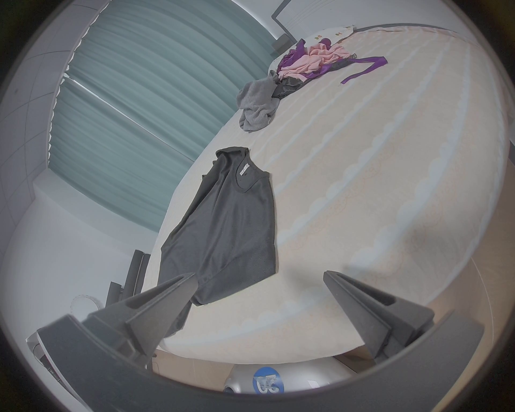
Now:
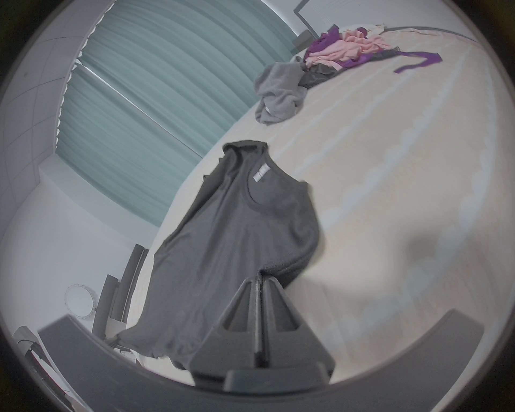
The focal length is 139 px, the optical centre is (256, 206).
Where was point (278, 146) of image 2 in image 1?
[255, 150]
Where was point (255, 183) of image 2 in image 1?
[241, 176]
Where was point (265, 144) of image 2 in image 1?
[246, 149]
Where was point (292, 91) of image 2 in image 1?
[266, 104]
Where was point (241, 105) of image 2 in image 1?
[227, 109]
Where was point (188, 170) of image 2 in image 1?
[181, 174]
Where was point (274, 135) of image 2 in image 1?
[253, 142]
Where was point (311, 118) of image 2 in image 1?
[277, 128]
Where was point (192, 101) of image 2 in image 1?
[181, 108]
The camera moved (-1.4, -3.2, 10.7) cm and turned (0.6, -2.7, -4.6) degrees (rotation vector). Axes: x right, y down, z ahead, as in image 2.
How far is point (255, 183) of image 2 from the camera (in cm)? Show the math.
In image 1: (241, 176)
Lens distortion: small
With the camera's turn undone = (241, 176) rotated by (-0.6, 2.7, 4.6) degrees = (250, 177)
Shift in y = 177 - 183 = -6 px, too small to triangulate
Depth by eye ≈ 22.1 cm
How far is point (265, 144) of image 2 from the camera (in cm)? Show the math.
In image 1: (246, 149)
Lens distortion: small
With the camera's turn undone = (246, 149) rotated by (-0.6, 2.7, 4.6) degrees = (257, 150)
Shift in x = 257 - 265 = -8 px, too small to triangulate
Depth by eye ≈ 26.1 cm
